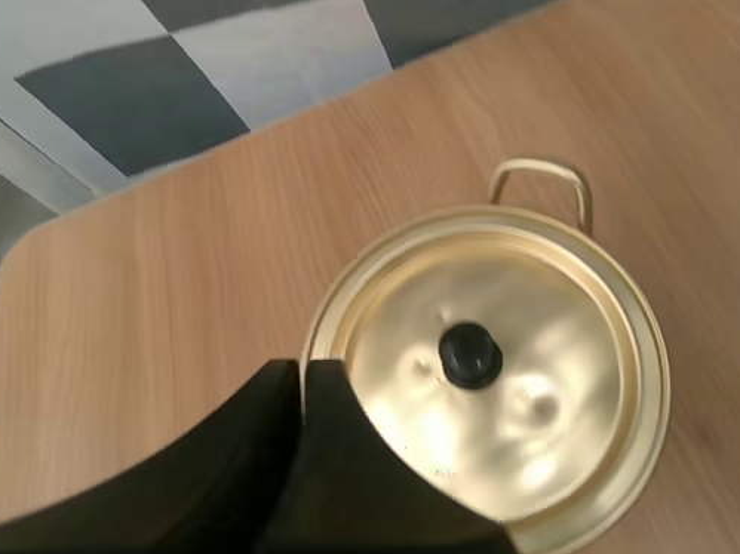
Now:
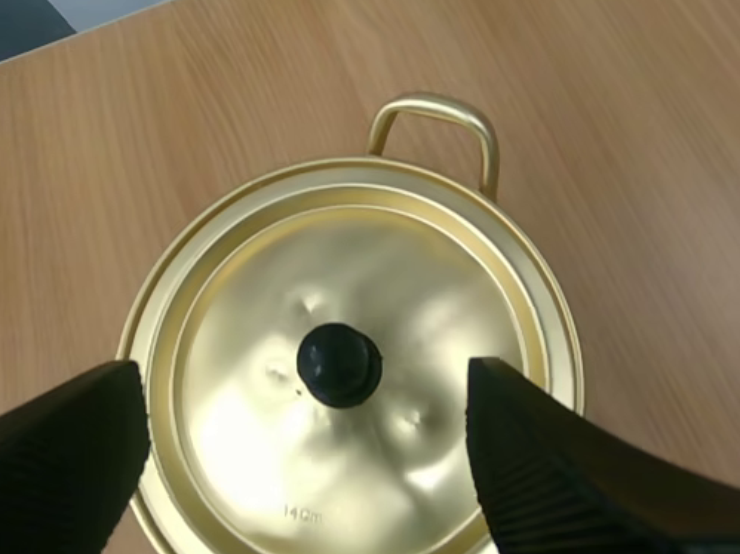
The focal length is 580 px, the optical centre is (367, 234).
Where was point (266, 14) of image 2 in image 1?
[401, 106]
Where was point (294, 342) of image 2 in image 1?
[435, 343]
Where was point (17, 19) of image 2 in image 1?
[210, 124]
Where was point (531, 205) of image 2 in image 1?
[630, 247]
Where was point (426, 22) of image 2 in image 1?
[532, 104]
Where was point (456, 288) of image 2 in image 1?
[562, 304]
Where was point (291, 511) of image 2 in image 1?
[436, 471]
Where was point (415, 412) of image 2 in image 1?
[530, 397]
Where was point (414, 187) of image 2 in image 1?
[527, 228]
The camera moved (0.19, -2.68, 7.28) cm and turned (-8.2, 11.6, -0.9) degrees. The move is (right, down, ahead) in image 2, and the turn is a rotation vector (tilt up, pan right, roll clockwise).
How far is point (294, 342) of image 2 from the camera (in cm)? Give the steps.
Match in image 1: (435, 343)
Lens distortion: small
Corrected for the turn = (435, 343) rotated by (8.2, -11.6, 0.9) degrees = (316, 258)
Disparity in y = 258 - 342 = -84 px
Pixels from centre = 258 - 234 = 24 px
Depth = (focal length · move down - pixels from centre · move ahead) / disparity = (580 · (-2.68) - 24 · 7.28) / (-84) = (-1554.4 - 174.72) / (-84) = -1729.12 / (-84) = 20.6 cm
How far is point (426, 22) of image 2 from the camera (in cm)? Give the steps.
Match in image 1: (532, 104)
Lens distortion: small
Corrected for the turn = (532, 104) rotated by (8.2, -11.6, 0.9) degrees = (417, 21)
Disparity in x = 417 - 426 = -9 px, too small to triangulate
Depth ≈ 34.7 cm
